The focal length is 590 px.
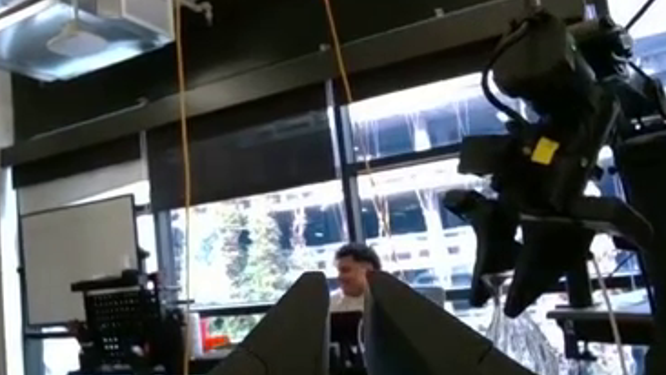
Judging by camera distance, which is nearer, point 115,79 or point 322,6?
point 322,6

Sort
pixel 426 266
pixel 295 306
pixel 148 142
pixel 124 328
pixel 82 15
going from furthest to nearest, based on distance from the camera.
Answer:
pixel 148 142
pixel 426 266
pixel 82 15
pixel 124 328
pixel 295 306

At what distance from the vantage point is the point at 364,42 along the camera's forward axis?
328.5 centimetres

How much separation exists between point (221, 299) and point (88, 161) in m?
1.333

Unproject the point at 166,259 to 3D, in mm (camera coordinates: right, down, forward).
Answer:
(-1080, 465, 3738)

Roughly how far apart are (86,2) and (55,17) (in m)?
0.181

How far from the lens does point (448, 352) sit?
0.239 feet

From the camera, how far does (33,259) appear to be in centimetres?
372.3

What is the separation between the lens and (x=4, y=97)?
3987 mm

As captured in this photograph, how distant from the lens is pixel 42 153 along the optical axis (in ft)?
12.897

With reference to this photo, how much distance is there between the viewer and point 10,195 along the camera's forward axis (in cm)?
392.6

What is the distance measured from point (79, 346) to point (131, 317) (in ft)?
1.065

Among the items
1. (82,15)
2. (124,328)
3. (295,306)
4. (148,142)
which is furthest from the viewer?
(148,142)

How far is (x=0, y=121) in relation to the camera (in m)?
3.920

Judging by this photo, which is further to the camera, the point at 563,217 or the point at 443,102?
the point at 443,102

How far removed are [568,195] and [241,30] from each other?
332.9 centimetres

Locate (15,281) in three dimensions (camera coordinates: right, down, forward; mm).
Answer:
(-2148, 634, 3809)

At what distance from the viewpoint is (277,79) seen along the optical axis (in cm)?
345.7

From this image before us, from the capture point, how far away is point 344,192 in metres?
3.452

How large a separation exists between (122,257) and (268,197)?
3.146 feet

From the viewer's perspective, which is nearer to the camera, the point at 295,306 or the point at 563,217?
the point at 295,306

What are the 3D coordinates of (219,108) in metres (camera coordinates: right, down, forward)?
(-0.701, -0.484, 3.573)

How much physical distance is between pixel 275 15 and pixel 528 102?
3196 mm
